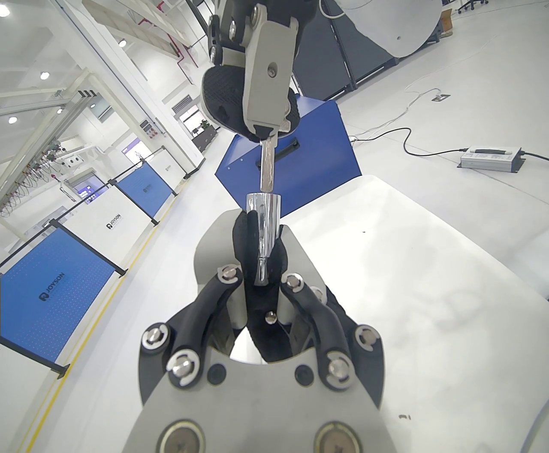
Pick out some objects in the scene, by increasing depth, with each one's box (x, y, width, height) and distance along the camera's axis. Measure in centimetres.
1. blue box: [216, 97, 145, 120]; 62.2 cm
2. white partition panel: [64, 187, 87, 78]; 337.4 cm
3. blue partition panel: [118, 163, 54, 54]; 443.0 cm
4. white partition panel: [148, 149, 37, 40]; 543.7 cm

